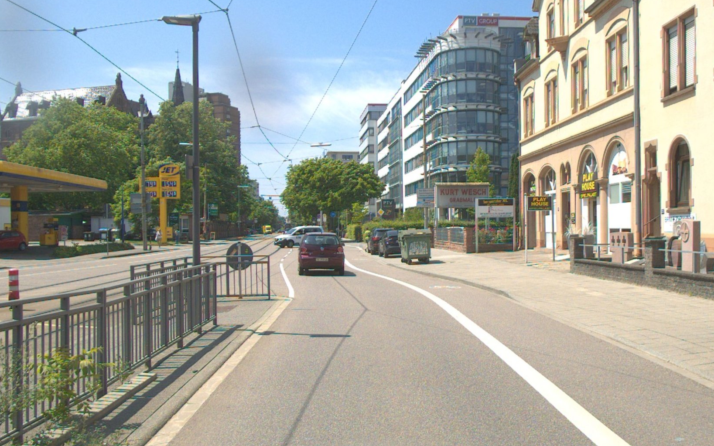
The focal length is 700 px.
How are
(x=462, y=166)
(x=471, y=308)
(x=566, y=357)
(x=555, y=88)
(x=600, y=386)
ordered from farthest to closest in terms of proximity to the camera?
1. (x=462, y=166)
2. (x=555, y=88)
3. (x=471, y=308)
4. (x=566, y=357)
5. (x=600, y=386)

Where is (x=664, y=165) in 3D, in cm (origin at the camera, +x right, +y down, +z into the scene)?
(959, -172, 2163)

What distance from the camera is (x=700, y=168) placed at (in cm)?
1944

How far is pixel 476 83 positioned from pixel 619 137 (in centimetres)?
5051

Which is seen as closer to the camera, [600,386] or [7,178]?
[600,386]

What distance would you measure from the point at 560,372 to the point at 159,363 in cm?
436

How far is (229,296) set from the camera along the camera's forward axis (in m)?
16.0

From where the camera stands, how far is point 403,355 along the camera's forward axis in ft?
27.7

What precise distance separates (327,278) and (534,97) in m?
18.8

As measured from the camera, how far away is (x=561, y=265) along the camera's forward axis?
24173mm

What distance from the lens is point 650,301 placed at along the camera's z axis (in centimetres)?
1336

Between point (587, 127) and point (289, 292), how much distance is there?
1665 cm

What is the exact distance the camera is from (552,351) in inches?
349

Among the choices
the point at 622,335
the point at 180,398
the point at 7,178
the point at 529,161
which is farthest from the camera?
the point at 7,178

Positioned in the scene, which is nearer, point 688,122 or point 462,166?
point 688,122

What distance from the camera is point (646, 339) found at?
952cm

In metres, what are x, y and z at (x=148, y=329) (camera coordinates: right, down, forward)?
(-2.26, 1.10, 7.71)

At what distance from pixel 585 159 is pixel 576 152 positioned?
2.21 ft

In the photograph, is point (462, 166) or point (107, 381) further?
point (462, 166)

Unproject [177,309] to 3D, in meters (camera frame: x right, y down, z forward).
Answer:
(-2.25, 1.04, 8.91)

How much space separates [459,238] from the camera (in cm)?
4173

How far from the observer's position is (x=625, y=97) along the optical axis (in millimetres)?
24579

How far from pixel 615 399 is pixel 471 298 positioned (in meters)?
9.33
